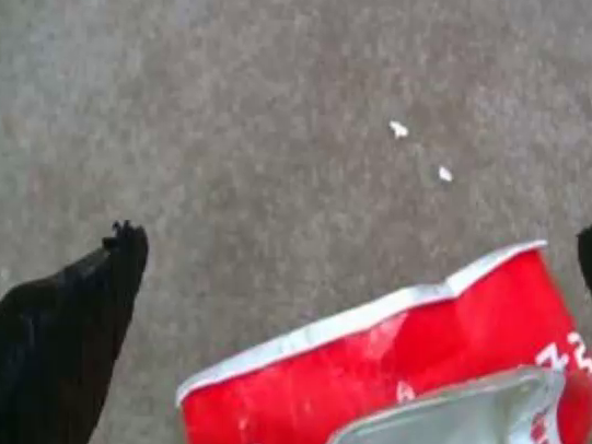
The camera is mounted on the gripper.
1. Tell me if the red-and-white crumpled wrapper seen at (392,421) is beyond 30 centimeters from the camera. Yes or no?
No.
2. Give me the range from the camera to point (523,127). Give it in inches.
Approx. 10.8 inches.
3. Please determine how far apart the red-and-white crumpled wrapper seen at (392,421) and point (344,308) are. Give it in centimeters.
Approx. 9.0 centimeters.
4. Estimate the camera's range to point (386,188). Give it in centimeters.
Approx. 26.5 centimeters.
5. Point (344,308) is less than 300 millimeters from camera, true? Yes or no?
Yes.
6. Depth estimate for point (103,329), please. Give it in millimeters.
Approx. 102 millimeters.
